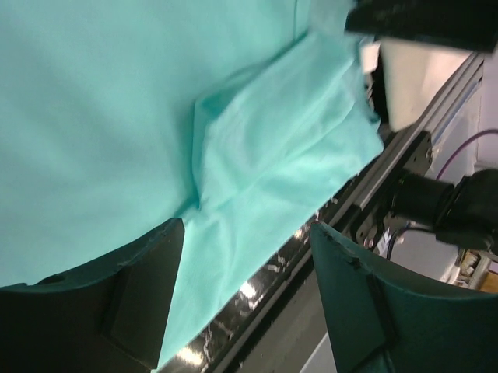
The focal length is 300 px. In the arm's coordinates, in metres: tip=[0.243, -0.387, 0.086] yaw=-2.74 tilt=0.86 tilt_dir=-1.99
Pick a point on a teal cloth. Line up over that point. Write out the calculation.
Teal cloth: pixel (203, 112)
Spot straight below the gripper: (175, 190)
Offset right in the picture ≈ 0.018 m
Offset up in the picture ≈ 0.051 m
Picture right, in the arm's axes = (cos(yaw), sin(yaw)) = (cos(-2.74), sin(-2.74)) = (-0.920, -0.391)
Picture up, in the arm's axes = (-sin(yaw), cos(yaw)) = (0.391, -0.920)
Move = offset right · picture right + offset up · picture up = 0.018 · (-0.920, -0.391) + 0.051 · (0.391, -0.920) = (0.003, -0.054) m
New position = tip + move = (0.243, -0.387) + (0.003, -0.054) = (0.246, -0.441) m
Distance to move = √(0.003² + (-0.054)²) = 0.054 m
Already lined up (within 0.02 m)? 0.054 ≥ 0.02, so no
